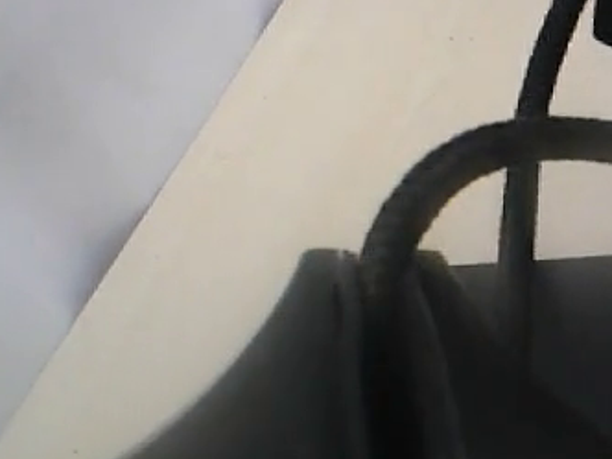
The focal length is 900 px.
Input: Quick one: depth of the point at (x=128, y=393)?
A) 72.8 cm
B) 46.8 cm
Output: B
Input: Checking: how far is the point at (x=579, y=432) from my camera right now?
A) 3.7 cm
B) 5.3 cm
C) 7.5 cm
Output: C
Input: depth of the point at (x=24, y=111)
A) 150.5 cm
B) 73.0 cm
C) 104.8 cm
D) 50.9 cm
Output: D
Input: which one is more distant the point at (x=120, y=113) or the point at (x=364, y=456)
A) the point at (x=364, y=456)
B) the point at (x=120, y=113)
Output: B
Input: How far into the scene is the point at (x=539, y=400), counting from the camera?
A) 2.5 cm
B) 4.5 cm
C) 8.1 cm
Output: C
